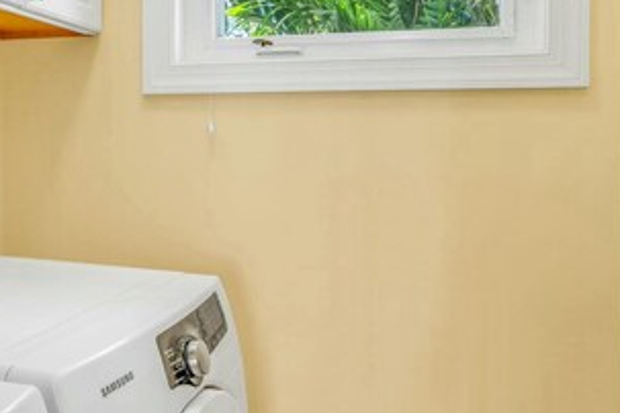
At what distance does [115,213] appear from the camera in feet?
5.62

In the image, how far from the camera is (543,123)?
1556 mm

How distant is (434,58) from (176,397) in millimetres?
945

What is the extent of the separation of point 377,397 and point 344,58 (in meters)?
0.79

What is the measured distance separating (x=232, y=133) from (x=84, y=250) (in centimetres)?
51

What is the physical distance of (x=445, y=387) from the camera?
164 centimetres

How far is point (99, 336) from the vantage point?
0.98 metres

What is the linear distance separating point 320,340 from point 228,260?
29cm

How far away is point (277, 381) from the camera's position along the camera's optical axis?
169cm

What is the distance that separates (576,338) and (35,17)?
1.36 meters

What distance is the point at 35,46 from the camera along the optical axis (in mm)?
1702

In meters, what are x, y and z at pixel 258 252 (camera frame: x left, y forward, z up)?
(0.13, 1.67, -0.11)

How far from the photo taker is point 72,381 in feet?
2.73

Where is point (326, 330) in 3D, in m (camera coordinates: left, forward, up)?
(-0.03, 1.66, -0.29)

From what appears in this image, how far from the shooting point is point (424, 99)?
1587 millimetres

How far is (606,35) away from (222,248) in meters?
0.97

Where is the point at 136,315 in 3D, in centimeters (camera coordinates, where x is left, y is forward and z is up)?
(29, 111, -18)

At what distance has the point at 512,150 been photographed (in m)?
1.57
